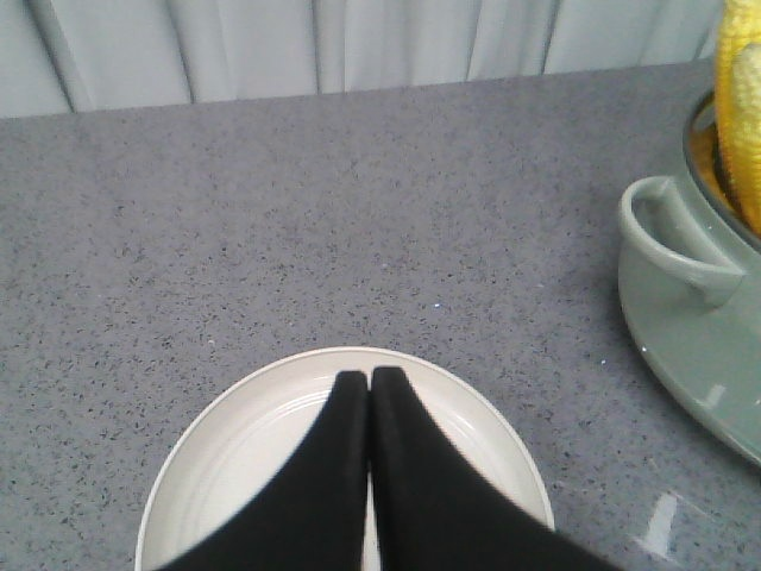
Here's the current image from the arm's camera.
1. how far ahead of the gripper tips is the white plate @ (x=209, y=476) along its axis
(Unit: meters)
0.15
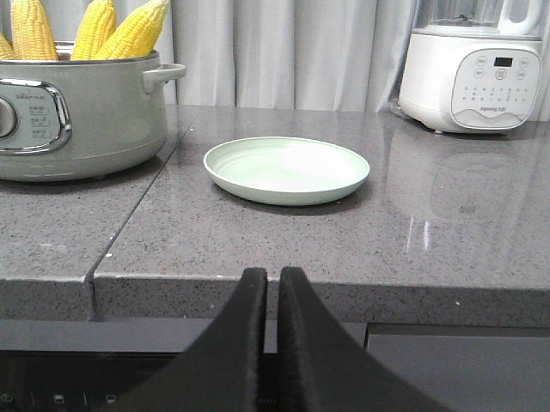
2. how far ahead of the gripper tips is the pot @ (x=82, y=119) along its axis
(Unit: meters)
0.34
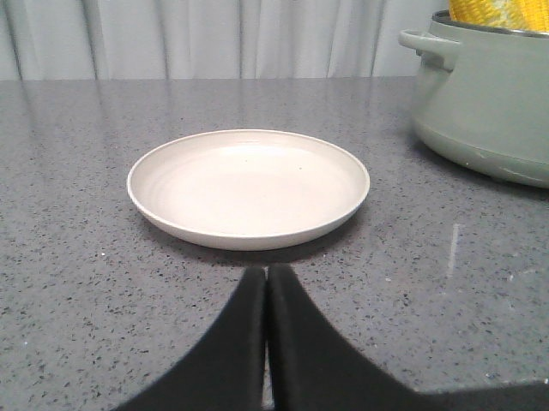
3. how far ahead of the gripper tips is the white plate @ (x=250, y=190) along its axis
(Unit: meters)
0.24
